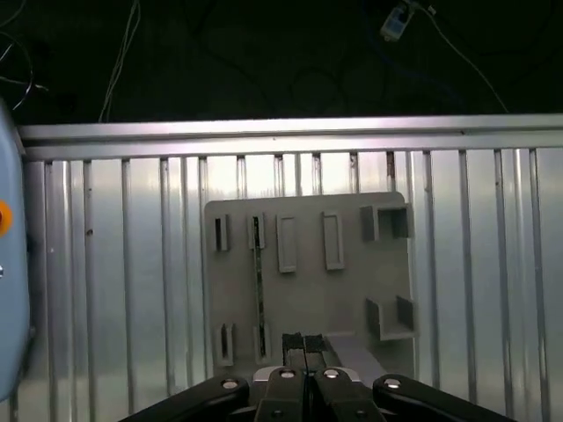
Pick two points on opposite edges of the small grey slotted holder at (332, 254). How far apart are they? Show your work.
Real span: about 20.8 cm
Edge pixels: (208, 290), (409, 283)
Span in pixels = sqrt((409 - 208)^2 + (290 - 283)^2) = 201 px
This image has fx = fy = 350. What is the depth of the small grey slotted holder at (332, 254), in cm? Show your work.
Depth = focal length * real span / span in pixels = 350 * 20.8 / 201 = 36.2 cm
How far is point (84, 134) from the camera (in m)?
0.36
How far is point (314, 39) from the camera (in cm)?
119.5
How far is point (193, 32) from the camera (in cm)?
118.4
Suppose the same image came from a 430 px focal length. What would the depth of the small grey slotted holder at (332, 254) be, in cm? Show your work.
Depth = focal length * real span / span in pixels = 430 * 20.8 / 201 = 44.5 cm
